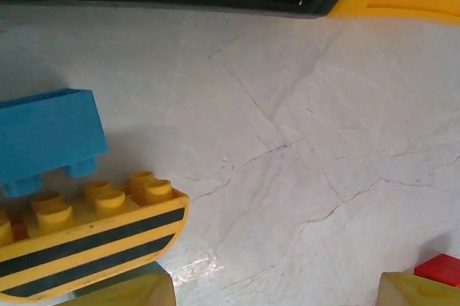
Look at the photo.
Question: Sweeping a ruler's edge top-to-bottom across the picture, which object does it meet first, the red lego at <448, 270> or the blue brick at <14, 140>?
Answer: the blue brick

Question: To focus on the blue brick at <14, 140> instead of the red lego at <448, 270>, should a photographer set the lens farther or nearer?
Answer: nearer

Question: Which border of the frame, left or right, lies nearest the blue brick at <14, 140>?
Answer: left

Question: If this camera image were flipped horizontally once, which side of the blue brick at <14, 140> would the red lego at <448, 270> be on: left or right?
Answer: left

